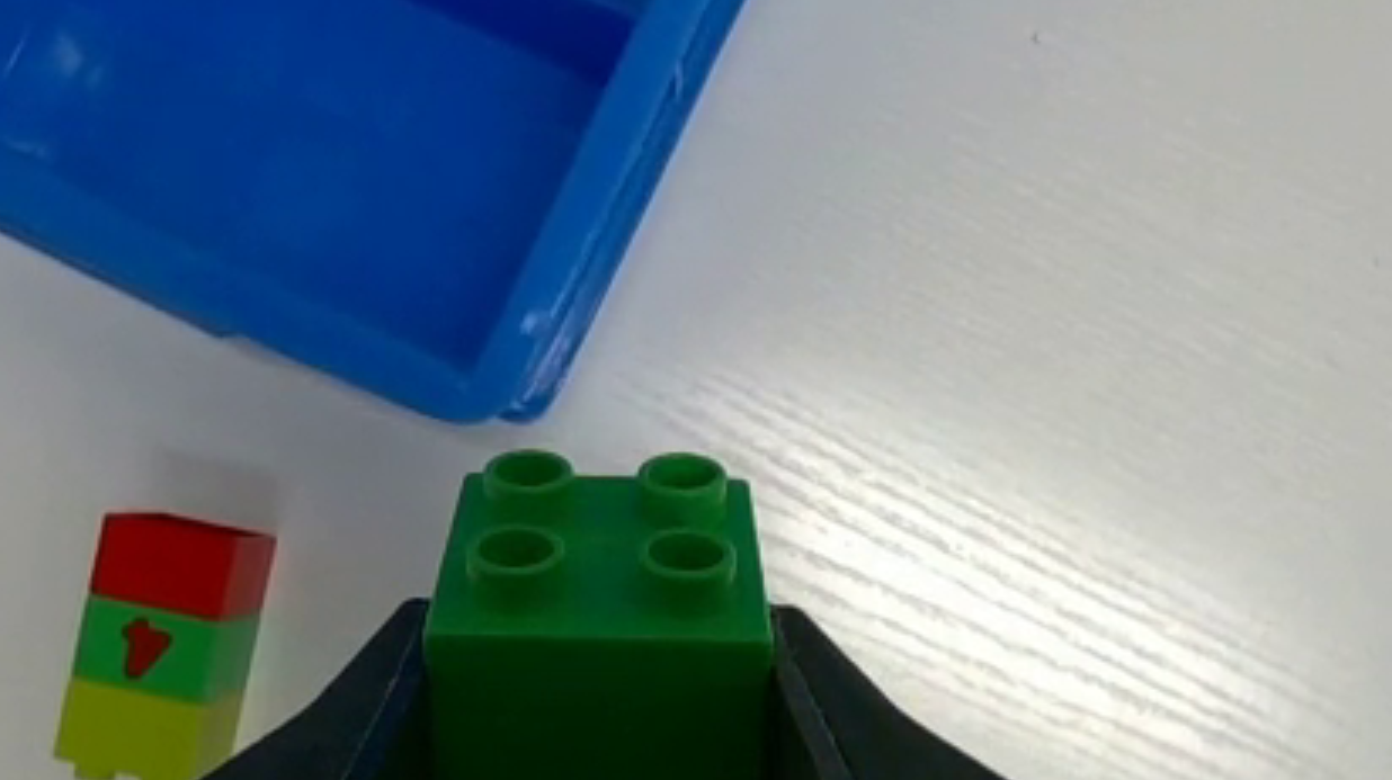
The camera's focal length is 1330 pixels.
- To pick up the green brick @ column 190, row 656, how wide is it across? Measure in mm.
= 18
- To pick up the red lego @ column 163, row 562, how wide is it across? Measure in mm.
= 20
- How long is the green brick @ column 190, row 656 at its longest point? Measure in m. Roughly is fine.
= 0.04
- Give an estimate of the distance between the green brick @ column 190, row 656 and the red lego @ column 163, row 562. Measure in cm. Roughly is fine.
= 2
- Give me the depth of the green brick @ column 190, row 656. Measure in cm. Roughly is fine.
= 30
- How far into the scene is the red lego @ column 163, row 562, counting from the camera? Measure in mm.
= 301
